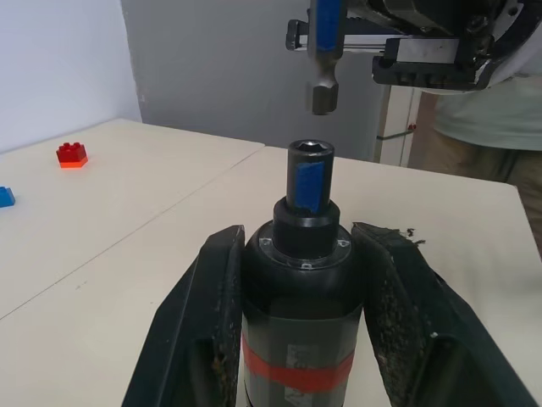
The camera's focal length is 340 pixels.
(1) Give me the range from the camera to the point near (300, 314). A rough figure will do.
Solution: I'd say 8 cm.
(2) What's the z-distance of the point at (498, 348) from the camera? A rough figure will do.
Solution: 6 cm from the camera.
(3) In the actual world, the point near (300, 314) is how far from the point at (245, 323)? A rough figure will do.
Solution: ~2 cm
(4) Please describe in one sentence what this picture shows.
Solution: A black gripper holds a dark cylindrical object with a red band above a pale table, while another mechanical device holds a metal tool piece with a blue patch above it.
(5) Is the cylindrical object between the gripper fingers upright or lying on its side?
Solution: The cylindrical object is upright.
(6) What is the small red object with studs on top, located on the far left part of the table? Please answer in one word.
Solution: Brick
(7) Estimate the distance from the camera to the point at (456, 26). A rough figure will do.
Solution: 11 cm or so.
